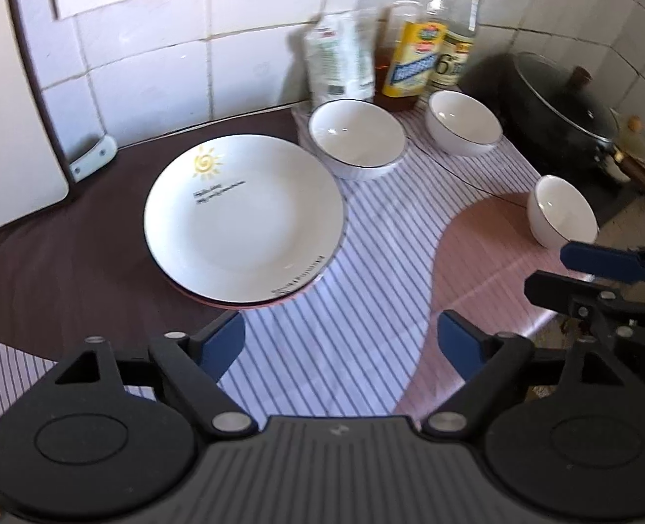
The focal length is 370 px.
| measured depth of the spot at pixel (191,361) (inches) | 3.3 |
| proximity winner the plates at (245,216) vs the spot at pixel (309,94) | plates at (245,216) |
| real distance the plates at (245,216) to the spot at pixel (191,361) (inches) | 12.2 |
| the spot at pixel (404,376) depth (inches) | 13.6 |
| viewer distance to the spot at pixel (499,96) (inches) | 23.1 |
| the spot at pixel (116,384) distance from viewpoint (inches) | 2.8 |
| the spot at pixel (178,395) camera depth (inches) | 2.8 |
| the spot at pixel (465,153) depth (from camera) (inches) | 18.6 |
